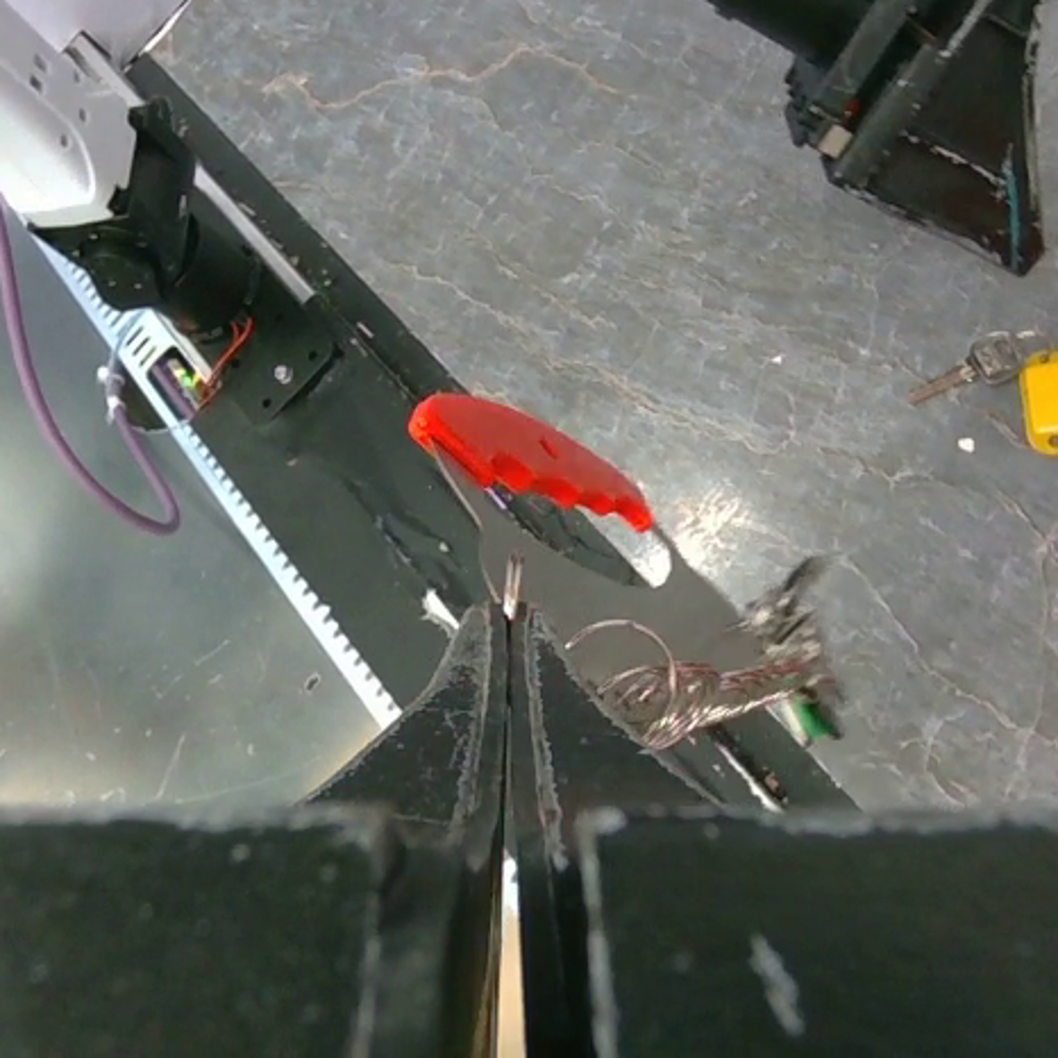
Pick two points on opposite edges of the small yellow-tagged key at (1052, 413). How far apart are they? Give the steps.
Physical size ≈ 4.8 cm
Endpoints: (1046, 350), (1057, 454)
Size in the image = √((1057 - 1046)² + (454 - 350)²) = 105 px
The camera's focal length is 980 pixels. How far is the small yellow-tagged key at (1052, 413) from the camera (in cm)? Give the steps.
Depth = focal length × physical size / size in the image = 980 × 4.8 / 105 = 44.8 cm
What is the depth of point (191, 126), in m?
0.695
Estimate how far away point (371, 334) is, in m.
0.592
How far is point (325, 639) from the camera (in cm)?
54.2
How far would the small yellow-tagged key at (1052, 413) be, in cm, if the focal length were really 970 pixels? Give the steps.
Depth = focal length × physical size / size in the image = 970 × 4.8 / 105 = 44.3 cm
